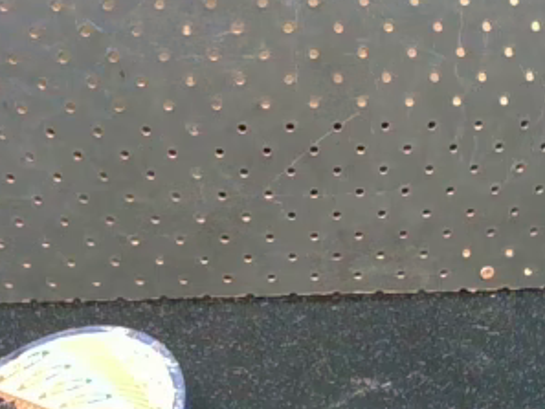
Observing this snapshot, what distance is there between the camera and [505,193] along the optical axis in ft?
1.10

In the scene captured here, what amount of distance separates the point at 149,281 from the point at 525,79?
9.49 inches

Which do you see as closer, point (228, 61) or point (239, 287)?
point (228, 61)

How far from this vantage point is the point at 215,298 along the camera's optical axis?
0.36 metres

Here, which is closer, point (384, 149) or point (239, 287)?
point (384, 149)

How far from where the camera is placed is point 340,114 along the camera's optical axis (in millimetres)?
323

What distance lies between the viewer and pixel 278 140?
329 millimetres

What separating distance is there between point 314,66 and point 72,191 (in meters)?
0.15

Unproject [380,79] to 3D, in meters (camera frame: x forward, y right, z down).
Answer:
(0.315, 0.057, -0.065)

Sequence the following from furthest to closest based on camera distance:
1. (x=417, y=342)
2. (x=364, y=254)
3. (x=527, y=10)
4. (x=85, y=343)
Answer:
(x=364, y=254) → (x=417, y=342) → (x=527, y=10) → (x=85, y=343)

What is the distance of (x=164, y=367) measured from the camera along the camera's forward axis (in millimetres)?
253

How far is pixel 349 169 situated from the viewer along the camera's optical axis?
0.33 metres

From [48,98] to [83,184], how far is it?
0.05 meters

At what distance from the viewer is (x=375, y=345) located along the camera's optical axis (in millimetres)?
324

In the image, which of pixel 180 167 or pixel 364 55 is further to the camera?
pixel 180 167

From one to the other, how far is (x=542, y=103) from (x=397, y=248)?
113 millimetres

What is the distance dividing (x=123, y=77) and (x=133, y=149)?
0.04m

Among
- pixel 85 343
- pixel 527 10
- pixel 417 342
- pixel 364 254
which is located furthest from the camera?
pixel 364 254

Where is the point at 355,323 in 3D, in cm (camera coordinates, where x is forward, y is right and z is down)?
(34.1, 4.8, 6.9)

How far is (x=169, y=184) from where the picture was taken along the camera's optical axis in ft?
1.12

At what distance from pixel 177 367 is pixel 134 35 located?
0.552 ft

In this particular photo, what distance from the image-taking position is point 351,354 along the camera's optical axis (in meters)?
0.32

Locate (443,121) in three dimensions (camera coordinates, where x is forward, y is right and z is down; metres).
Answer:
(0.322, 0.093, -0.045)
